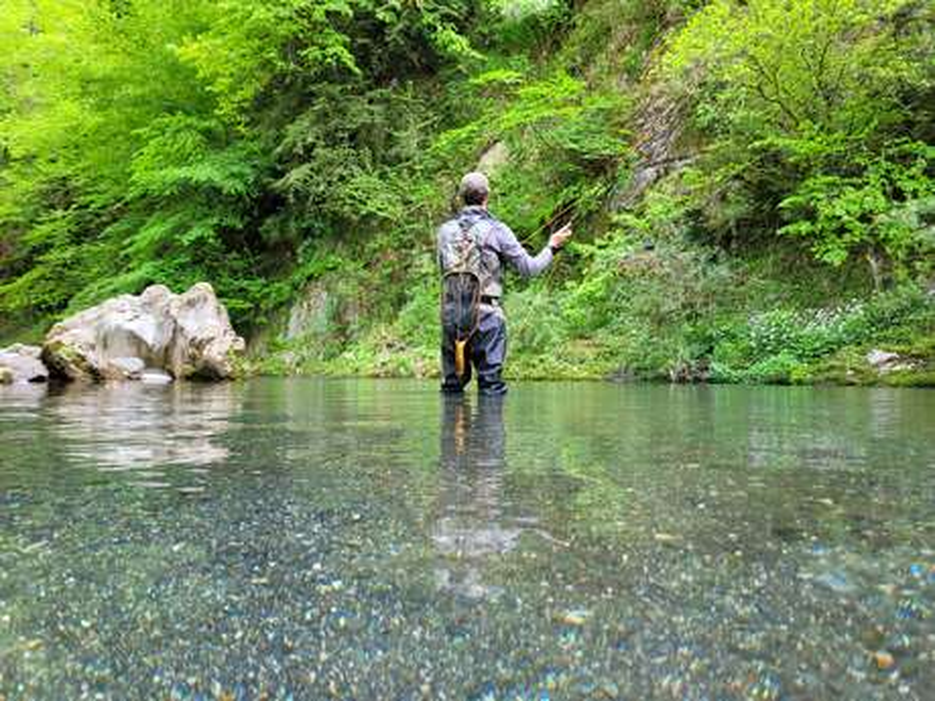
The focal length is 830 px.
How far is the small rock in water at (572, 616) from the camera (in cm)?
121.0
